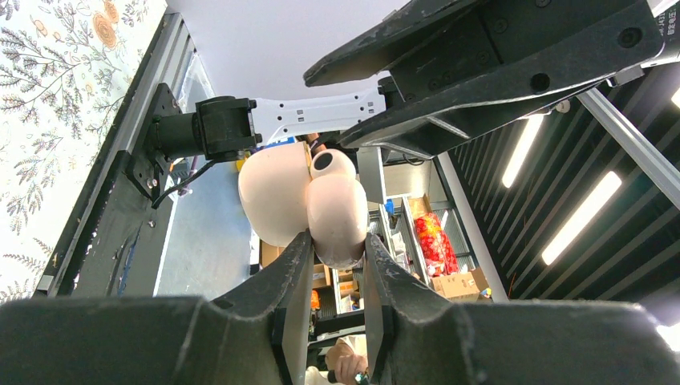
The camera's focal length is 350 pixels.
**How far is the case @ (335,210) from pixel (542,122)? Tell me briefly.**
About 3.58 m apart.

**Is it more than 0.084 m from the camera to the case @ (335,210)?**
yes

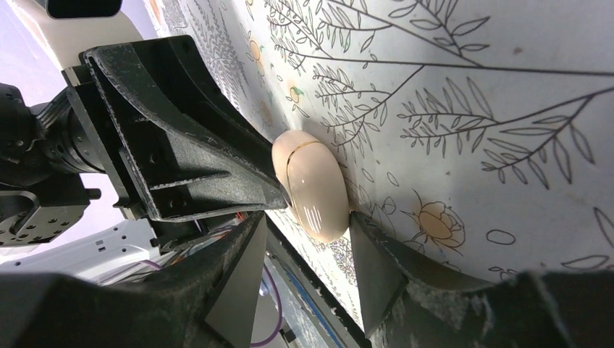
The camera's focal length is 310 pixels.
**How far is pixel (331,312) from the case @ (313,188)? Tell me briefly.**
About 0.20 m apart.

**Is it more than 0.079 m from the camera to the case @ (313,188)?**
yes

